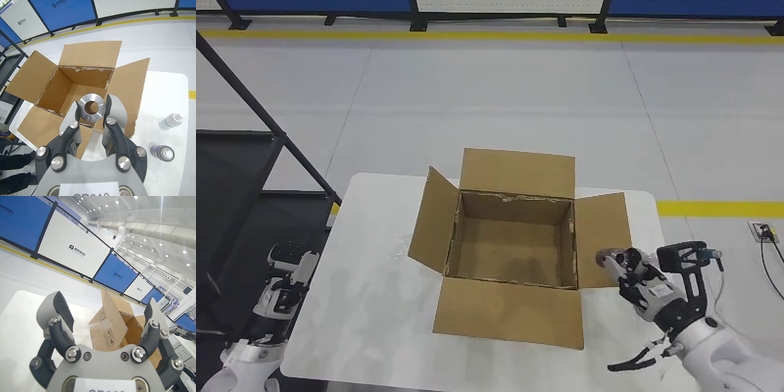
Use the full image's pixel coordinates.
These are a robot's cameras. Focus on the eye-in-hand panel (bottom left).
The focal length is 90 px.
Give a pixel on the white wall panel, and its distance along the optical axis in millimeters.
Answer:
(77, 251), 2192 millimeters

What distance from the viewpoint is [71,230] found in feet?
6.210

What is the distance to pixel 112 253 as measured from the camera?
2457 mm

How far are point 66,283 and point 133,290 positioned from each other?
2740 millimetres

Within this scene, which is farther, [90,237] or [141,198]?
[141,198]

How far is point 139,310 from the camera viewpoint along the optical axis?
3500 millimetres

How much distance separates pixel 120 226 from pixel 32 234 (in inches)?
388.93

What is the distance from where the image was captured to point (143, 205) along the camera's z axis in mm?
6759

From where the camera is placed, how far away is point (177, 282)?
661.2cm

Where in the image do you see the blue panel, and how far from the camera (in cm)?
(118, 274), 294.9 cm

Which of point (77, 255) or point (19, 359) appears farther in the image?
point (77, 255)

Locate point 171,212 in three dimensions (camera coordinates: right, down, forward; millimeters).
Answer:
(5557, -6285, 5666)

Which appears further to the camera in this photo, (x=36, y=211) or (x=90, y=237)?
(x=90, y=237)

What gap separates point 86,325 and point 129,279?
3037 mm

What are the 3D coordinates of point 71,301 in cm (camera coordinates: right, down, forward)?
(-47.6, 13.1, 162.5)

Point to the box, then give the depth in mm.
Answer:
(107, 336), 372 mm

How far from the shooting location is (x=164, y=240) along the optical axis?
7508 mm

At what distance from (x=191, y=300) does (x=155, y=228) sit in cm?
707.1

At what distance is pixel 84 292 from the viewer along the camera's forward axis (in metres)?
2.139

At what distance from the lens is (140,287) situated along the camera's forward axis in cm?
360.6
